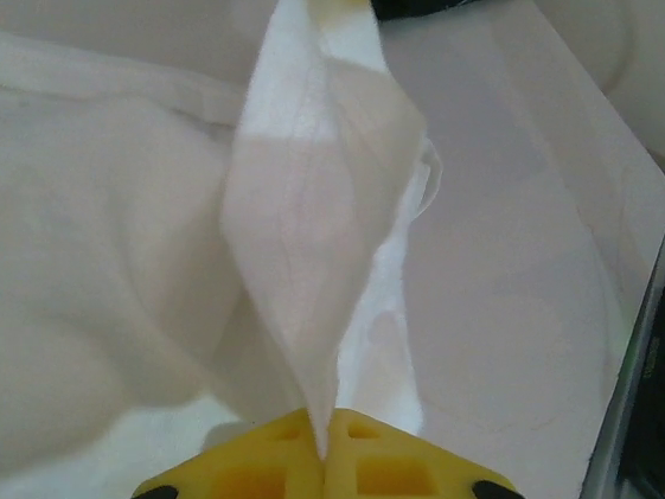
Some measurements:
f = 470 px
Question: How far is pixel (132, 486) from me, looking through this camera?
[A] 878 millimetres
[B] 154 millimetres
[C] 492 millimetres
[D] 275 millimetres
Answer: B

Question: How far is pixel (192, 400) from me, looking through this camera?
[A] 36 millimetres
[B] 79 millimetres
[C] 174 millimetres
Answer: C

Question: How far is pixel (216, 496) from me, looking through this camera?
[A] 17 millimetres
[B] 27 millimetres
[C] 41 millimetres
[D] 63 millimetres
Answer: D

